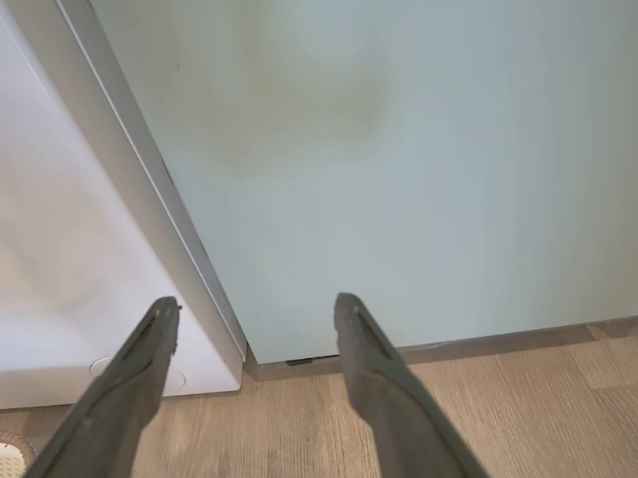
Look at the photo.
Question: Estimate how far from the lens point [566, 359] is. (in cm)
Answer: ~50.4 centimetres.

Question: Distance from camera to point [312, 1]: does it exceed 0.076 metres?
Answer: Yes.

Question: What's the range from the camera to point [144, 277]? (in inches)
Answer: ~11.9 inches.

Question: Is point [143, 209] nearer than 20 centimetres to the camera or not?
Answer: No.

